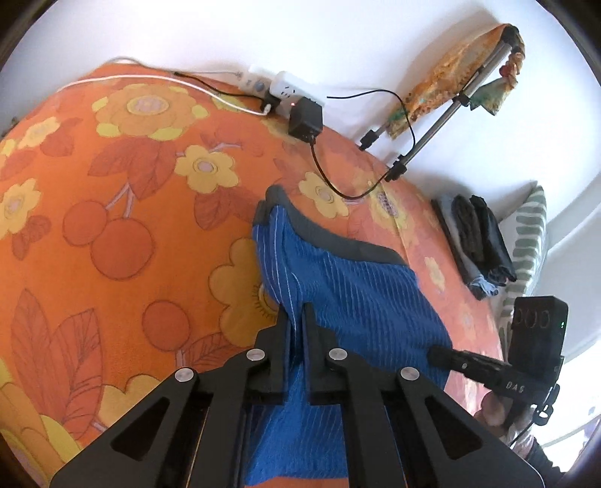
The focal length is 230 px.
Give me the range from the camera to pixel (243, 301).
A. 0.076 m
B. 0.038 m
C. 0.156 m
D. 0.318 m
C.
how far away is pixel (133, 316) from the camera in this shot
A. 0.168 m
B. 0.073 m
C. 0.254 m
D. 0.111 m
D.
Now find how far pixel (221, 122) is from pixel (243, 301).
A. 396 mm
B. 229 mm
B.
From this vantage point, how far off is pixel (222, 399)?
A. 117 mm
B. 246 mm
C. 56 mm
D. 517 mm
C.
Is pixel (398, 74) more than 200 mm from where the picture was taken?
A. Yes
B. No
A.
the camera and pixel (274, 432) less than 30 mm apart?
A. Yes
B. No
B.
